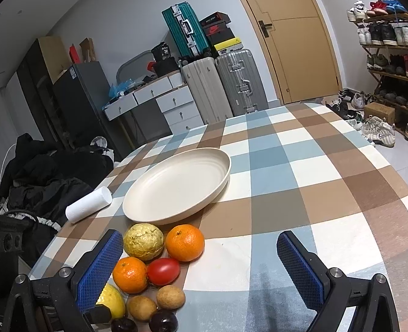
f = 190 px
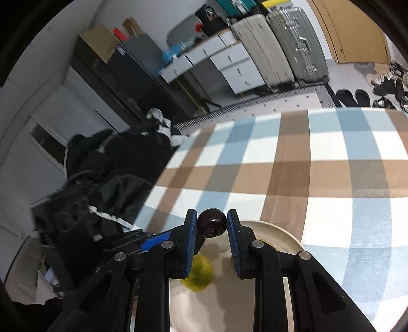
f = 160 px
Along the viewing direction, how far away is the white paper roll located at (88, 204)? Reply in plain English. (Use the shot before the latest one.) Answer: It's 0.354 meters away.
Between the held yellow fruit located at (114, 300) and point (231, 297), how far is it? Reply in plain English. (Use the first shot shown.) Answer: That's roughly 0.110 meters.
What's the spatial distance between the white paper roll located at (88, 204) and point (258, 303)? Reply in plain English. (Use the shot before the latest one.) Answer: They're about 0.389 meters apart.
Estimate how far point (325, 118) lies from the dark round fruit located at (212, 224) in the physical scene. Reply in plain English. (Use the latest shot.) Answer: They're about 0.296 meters apart.
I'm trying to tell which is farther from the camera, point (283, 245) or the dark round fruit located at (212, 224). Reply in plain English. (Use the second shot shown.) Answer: My answer is point (283, 245).
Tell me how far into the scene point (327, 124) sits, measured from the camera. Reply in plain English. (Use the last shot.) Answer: The depth is 0.223 meters.
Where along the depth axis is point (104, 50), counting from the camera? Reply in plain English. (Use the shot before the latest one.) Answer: About 1.910 meters.
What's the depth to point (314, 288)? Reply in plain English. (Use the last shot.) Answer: Maybe 0.042 meters.
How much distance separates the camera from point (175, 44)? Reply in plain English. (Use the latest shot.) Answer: Somewhere near 1.437 meters.
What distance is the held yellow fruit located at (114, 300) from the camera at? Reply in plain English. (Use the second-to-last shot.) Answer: Close to 0.126 meters.
